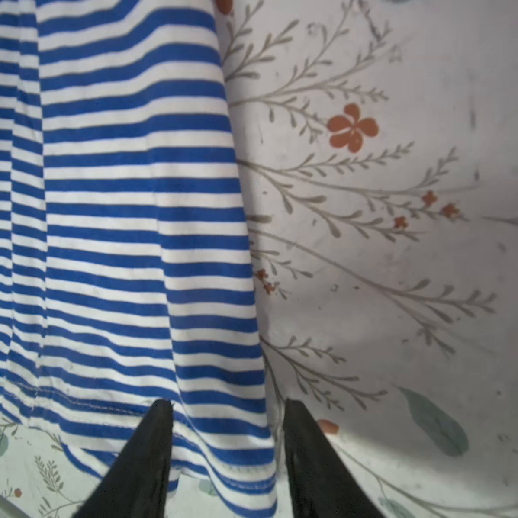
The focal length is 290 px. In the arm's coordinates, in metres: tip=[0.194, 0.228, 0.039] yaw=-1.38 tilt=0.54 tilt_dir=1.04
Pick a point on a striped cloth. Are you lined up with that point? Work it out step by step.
Striped cloth: pixel (108, 287)
Spot straight below the gripper: (243, 389)
Gap right in the picture ≈ -0.062 m
Gap up in the picture ≈ 0.031 m
Picture right, in the arm's axes = (cos(yaw), sin(yaw)) = (cos(-1.38), sin(-1.38)) = (0.190, -0.982)
Picture up, in the arm's axes = (-sin(yaw), cos(yaw)) = (0.982, 0.190)
Move = gap right * picture right + gap up * picture up = -0.062 * (0.190, -0.982) + 0.031 * (0.982, 0.190) = (0.019, 0.067) m
New position = tip + move = (0.194, 0.228) + (0.019, 0.067) = (0.213, 0.295) m
Length of the move = sqrt(0.019^2 + 0.067^2) = 0.070 m
Lined up (within 0.02 m)? 0.070 >= 0.02, so no
